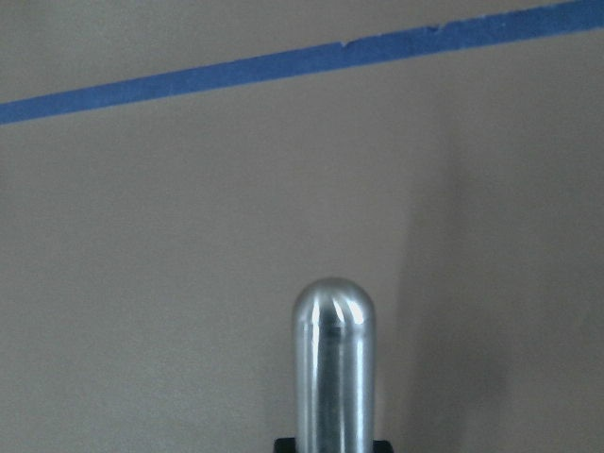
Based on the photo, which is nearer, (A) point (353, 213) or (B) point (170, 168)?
(A) point (353, 213)

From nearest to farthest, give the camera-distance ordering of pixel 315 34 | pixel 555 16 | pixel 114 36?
pixel 555 16 < pixel 315 34 < pixel 114 36

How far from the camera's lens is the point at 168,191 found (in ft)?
0.627

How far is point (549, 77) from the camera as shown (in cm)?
14.4

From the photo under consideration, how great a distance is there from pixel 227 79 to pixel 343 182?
6.3 cm

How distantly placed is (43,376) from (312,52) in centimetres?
20.9

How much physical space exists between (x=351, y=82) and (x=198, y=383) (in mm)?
146

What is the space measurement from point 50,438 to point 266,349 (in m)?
0.141

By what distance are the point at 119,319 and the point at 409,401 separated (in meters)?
0.136

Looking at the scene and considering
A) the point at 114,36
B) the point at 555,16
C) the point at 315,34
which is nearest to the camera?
the point at 555,16

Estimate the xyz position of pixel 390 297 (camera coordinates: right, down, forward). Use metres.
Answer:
(0.034, 0.026, 0.168)

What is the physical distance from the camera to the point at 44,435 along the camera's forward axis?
0.769ft

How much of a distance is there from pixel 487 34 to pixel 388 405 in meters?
0.141

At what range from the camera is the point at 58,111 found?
203mm

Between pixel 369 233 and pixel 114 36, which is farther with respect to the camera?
pixel 114 36

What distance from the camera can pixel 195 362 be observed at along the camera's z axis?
19.9 cm

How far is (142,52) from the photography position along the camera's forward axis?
186mm

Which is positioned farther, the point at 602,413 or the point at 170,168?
the point at 170,168

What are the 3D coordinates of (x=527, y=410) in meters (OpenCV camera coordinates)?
(0.082, 0.066, 0.160)

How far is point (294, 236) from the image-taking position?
0.580ft

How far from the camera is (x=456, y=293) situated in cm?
16.1

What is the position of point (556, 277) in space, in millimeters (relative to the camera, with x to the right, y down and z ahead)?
(88, 17, 151)

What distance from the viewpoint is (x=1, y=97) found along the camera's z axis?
0.693ft
